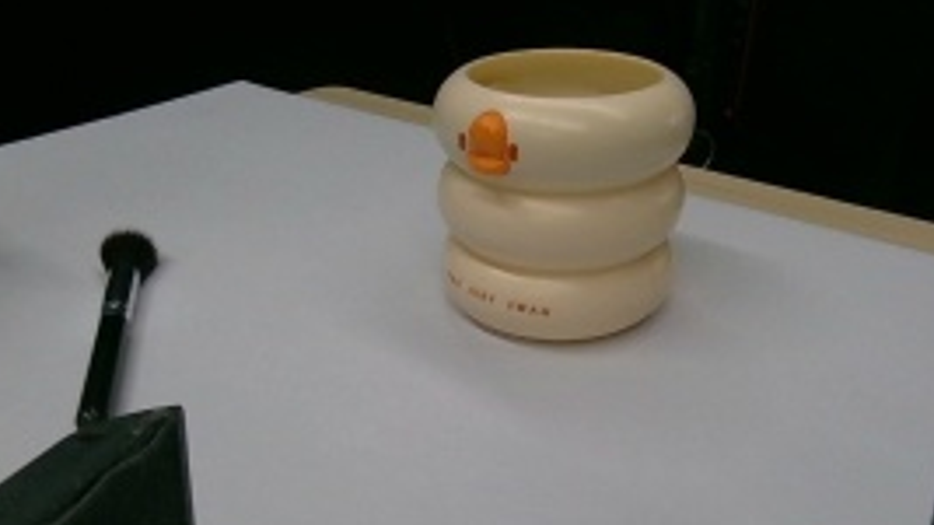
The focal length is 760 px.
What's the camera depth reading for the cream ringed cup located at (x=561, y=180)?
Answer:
about 273 mm
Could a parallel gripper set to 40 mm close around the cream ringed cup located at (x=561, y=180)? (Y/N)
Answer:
N
